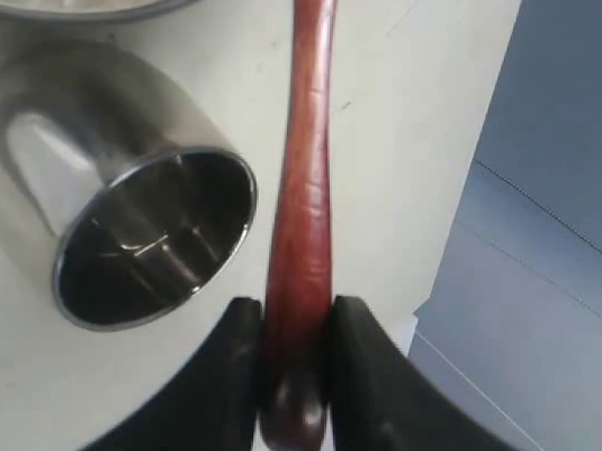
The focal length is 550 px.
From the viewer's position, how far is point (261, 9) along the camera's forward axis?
8.99 inches

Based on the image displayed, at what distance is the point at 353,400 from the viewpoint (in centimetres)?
8.6

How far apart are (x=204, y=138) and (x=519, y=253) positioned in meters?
0.82

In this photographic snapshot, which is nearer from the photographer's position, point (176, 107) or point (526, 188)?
point (176, 107)

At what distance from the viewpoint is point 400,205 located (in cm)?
46.3

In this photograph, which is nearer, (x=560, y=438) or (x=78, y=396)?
(x=78, y=396)

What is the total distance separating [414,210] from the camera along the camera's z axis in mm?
496

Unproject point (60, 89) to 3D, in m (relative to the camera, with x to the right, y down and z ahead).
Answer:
(-0.067, -0.038, 0.154)

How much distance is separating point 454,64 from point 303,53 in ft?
0.99

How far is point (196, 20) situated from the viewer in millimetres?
210

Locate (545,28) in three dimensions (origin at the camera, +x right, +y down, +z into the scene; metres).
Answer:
(0.277, -0.223, 0.621)

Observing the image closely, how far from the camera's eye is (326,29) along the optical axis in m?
0.10

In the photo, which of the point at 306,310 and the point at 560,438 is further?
the point at 560,438

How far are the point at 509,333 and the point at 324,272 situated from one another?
0.99 meters

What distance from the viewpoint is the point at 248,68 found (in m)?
0.24

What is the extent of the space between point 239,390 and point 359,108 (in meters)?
0.27

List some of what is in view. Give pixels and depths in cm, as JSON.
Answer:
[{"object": "dark reddish-brown wooden spoon", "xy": [303, 156], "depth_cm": 10.5}]

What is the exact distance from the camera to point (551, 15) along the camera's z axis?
60.6cm
